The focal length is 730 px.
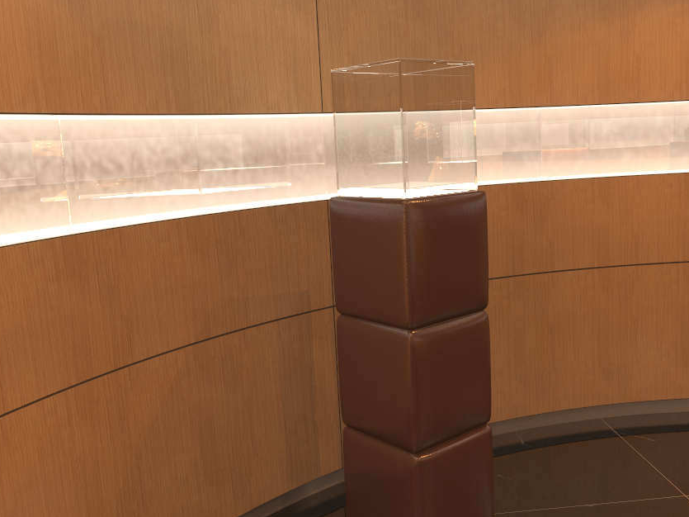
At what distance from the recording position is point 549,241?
4.07 m

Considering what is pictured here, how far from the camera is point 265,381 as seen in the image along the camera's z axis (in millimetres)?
3315

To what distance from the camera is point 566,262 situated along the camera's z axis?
4.11 m

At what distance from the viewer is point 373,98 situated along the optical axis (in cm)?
272

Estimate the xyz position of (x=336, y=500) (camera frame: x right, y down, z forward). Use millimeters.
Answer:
(-39, 1175, 3559)

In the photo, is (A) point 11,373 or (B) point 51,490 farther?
(B) point 51,490

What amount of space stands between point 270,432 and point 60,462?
1.06 m

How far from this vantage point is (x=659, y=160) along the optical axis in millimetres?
4091

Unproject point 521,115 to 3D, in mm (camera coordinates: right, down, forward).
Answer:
(956, -775, 3925)

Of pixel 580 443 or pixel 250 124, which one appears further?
pixel 580 443

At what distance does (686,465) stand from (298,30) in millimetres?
2885

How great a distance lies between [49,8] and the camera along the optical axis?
2.42 metres

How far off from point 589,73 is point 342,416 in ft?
7.65

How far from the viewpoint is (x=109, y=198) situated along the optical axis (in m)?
2.65

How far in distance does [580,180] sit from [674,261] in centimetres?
76

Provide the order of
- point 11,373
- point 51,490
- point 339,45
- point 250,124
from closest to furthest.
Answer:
point 11,373 → point 51,490 → point 250,124 → point 339,45

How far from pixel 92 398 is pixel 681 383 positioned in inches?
132

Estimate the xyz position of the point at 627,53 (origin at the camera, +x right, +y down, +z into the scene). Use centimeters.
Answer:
(156, -113, 398)

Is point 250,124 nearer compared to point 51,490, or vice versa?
point 51,490

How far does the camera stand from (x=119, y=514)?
9.01 feet

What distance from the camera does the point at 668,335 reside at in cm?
425

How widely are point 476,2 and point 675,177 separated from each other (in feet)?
5.00

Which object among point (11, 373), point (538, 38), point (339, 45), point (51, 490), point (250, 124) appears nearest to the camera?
point (11, 373)
